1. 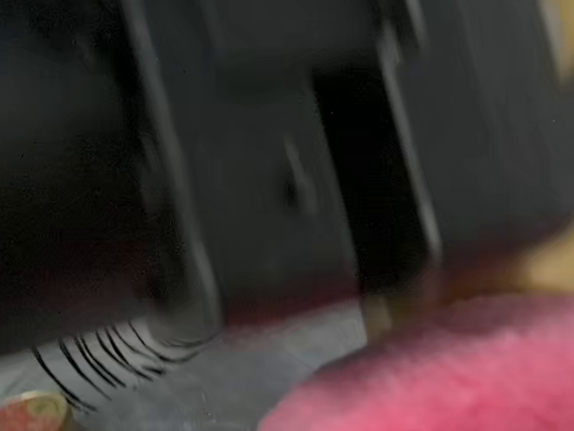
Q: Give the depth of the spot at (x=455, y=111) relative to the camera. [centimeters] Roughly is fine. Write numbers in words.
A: Five centimetres.
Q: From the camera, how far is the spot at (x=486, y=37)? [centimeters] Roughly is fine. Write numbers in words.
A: Six centimetres.
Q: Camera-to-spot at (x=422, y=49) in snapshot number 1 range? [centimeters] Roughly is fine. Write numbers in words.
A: Five centimetres.
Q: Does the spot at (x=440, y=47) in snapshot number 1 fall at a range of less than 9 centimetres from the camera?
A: Yes.
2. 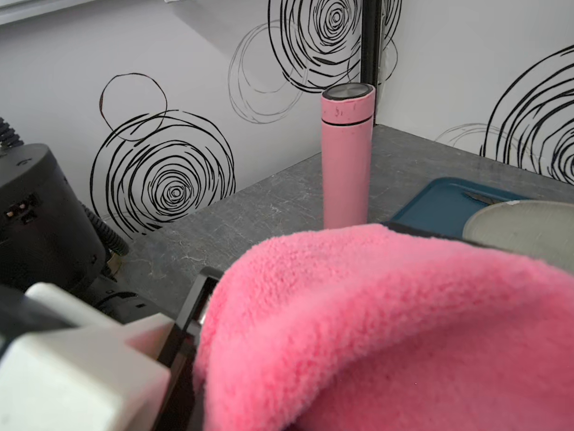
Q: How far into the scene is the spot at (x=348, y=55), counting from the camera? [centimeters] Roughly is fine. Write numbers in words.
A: Seventy-nine centimetres.
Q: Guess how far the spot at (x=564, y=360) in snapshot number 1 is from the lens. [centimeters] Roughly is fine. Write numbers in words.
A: Five centimetres.
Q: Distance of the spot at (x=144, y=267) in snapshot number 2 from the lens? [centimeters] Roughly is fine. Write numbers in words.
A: Fifty-two centimetres.
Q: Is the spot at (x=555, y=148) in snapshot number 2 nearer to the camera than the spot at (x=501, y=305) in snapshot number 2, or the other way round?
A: The spot at (x=501, y=305) in snapshot number 2.
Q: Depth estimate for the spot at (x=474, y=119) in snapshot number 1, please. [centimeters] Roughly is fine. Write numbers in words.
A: Five centimetres.
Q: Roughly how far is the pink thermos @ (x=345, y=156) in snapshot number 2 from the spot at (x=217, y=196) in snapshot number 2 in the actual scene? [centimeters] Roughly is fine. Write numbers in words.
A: Thirty-eight centimetres.
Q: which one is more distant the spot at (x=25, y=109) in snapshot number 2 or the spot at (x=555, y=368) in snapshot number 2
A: The spot at (x=25, y=109) in snapshot number 2.
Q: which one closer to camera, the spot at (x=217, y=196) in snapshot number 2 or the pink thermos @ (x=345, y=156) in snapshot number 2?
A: The pink thermos @ (x=345, y=156) in snapshot number 2.
